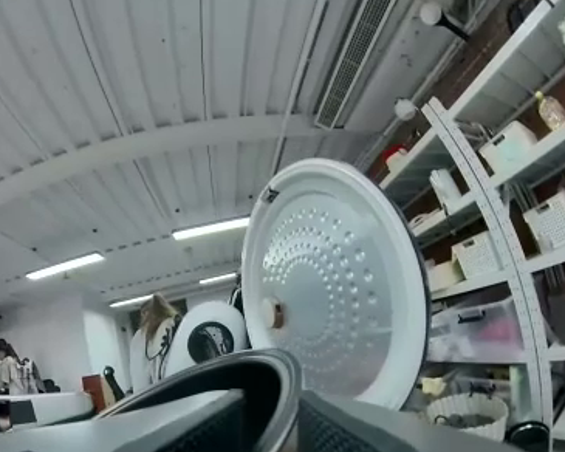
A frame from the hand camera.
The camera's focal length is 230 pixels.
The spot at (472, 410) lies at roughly 0.81 m from the camera.
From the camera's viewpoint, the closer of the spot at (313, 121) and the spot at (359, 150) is the spot at (313, 121).
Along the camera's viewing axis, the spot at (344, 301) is 0.19 m out.
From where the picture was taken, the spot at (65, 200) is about 1.97 m away.
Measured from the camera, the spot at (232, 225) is 2.95 m away.
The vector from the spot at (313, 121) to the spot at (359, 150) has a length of 0.95 m.
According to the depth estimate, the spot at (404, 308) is 0.13 m from the camera.
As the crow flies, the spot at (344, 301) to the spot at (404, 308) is 0.07 m.
